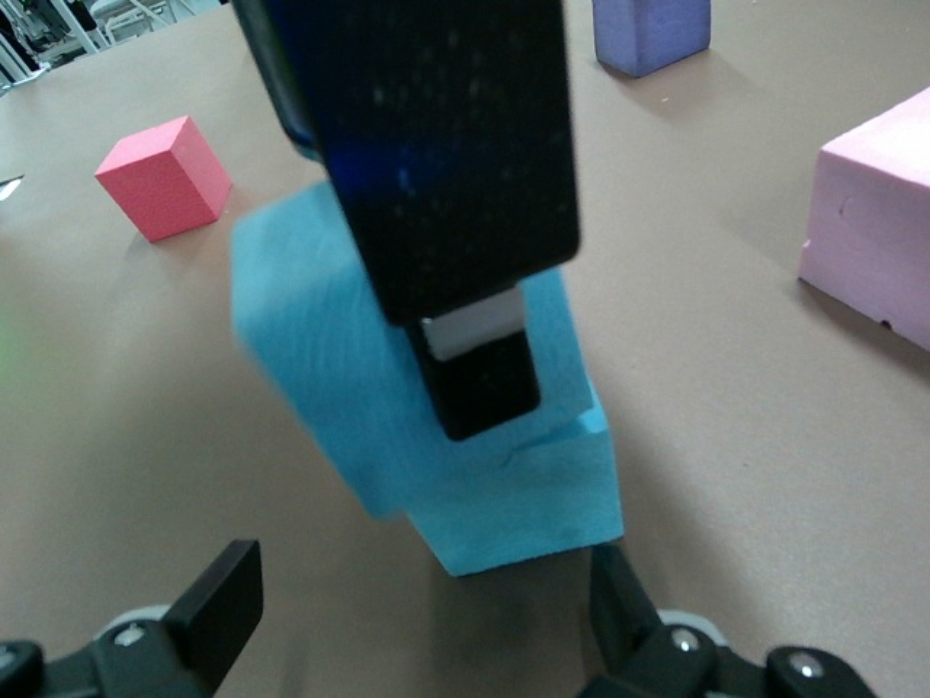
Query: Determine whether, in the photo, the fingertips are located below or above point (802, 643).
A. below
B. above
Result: B. above
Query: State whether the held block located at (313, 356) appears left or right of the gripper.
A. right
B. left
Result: B. left
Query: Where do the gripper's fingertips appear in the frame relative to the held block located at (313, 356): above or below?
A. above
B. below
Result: B. below
